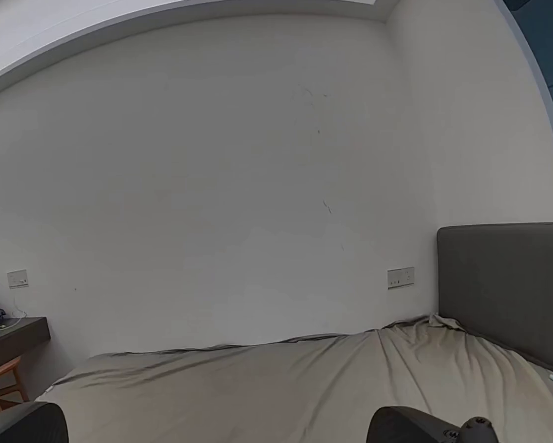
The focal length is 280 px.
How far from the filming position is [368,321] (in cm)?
140.4

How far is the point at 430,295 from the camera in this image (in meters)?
1.458

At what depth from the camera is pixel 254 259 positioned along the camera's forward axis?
1.344m

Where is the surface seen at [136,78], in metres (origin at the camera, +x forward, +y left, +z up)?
(1.335, 0.723, 0.840)

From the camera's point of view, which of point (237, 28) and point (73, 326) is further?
point (237, 28)

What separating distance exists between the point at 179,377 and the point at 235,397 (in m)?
0.299

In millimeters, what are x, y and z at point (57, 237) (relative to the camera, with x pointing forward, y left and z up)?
(1214, 1174, -42)

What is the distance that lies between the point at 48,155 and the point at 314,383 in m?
1.778

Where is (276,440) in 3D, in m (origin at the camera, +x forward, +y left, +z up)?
(0.581, -0.025, -0.558)

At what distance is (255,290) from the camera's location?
133.5cm

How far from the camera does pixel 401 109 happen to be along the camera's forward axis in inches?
59.48

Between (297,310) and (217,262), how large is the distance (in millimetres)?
464

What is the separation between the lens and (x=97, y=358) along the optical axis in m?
1.131

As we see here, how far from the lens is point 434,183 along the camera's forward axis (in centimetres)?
150.1

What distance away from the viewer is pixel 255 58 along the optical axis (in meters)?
1.422

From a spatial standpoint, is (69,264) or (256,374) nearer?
(256,374)

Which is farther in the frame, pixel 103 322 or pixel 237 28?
pixel 237 28

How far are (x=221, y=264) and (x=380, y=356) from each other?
837mm

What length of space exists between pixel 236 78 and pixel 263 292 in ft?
3.690

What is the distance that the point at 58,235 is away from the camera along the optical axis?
1.216 metres

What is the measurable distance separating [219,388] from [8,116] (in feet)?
6.807
